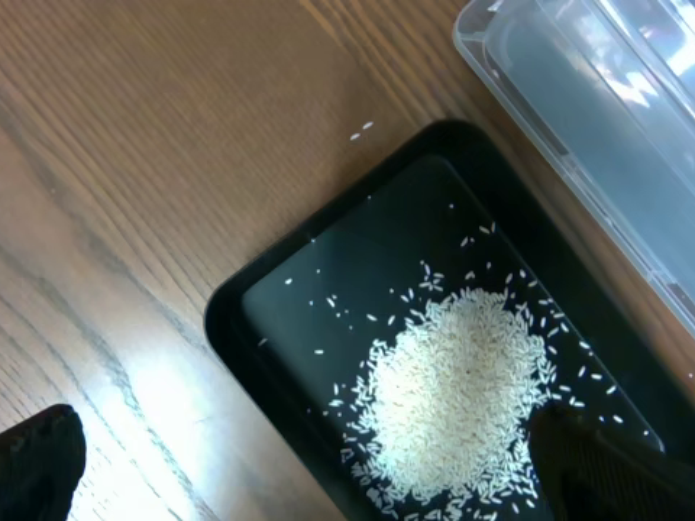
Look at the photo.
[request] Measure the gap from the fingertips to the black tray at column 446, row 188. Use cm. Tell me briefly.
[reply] The gap is 22.7cm.
